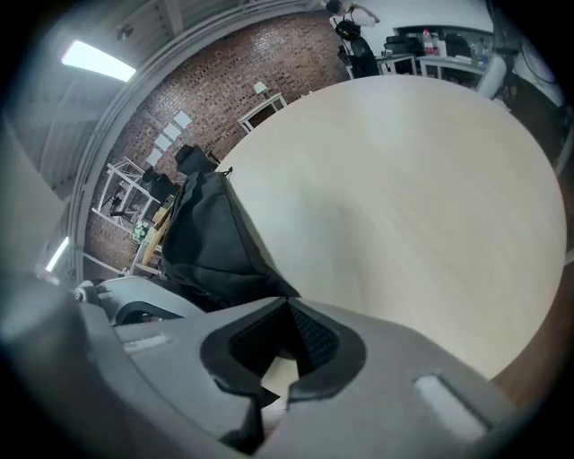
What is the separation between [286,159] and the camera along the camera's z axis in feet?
0.836

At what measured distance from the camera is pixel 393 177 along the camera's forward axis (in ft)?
0.413

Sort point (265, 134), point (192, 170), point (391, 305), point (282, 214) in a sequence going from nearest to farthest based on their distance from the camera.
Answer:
point (391, 305) < point (282, 214) < point (265, 134) < point (192, 170)

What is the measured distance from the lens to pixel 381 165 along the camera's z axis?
14.1cm

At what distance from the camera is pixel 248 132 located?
7.538ft

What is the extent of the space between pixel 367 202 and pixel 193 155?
8.213 feet

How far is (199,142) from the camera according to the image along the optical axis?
201.8cm

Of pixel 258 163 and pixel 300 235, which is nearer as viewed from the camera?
pixel 300 235

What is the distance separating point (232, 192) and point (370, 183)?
0.928 ft

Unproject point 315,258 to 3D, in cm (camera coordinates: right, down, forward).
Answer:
(2.5, 2.7, 12.8)

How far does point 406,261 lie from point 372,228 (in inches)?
1.66

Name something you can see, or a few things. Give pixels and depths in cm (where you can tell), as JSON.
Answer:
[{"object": "bare tabletop", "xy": [395, 179], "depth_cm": 12.4}, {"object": "bag", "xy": [211, 246]}]

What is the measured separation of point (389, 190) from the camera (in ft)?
0.401

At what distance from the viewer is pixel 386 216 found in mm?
113

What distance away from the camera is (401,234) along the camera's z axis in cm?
9.9

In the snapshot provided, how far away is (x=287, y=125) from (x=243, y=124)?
8.578ft

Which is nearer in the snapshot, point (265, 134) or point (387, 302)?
point (387, 302)

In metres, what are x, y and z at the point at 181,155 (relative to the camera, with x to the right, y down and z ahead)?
(-1.677, -1.167, 1.609)
